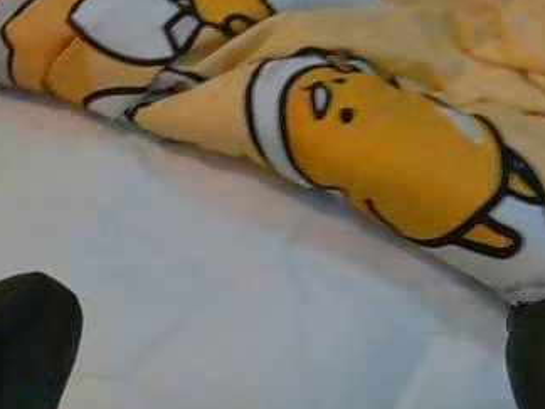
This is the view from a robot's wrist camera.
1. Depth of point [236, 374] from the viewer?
About 31.9 centimeters.
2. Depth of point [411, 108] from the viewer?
About 38.7 centimeters.
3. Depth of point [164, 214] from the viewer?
About 40.3 centimeters.
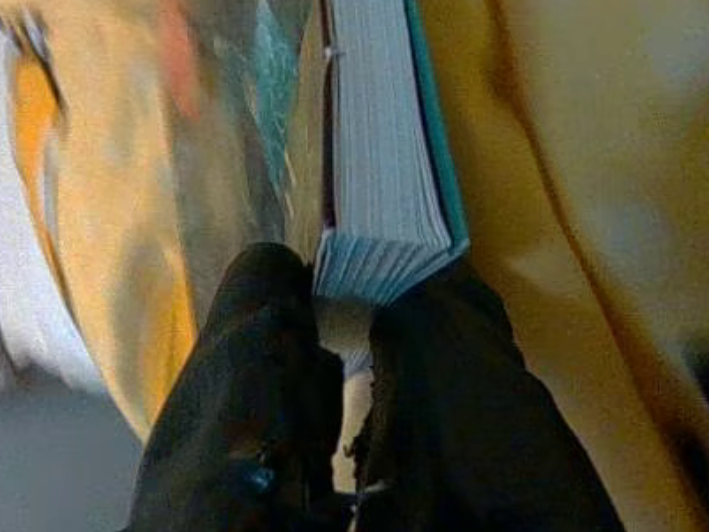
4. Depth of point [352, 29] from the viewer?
About 8.3 centimeters.
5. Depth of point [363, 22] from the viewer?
About 8.3 centimeters.
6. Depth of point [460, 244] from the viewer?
About 7.9 centimeters.
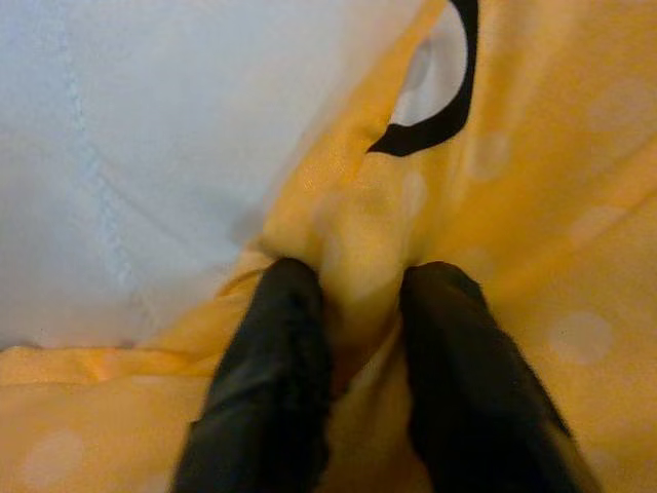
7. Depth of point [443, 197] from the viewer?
About 9.5 centimeters.
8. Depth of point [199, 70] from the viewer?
About 9.2 centimeters.
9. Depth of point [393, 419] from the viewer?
About 8.9 centimeters.
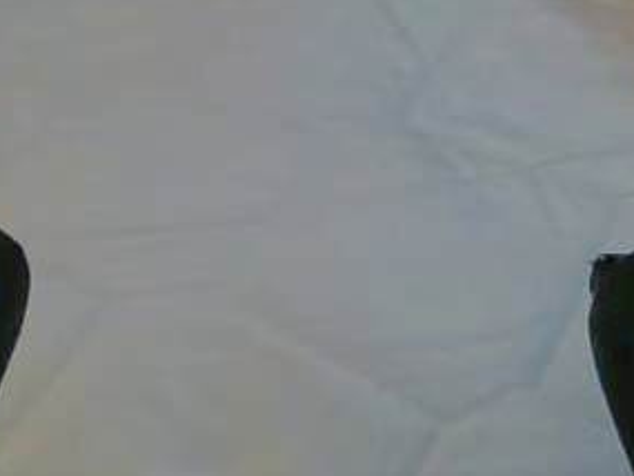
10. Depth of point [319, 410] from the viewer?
About 30.6 centimeters.
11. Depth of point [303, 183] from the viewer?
About 36.5 centimeters.
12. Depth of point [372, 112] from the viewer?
About 38.9 centimeters.
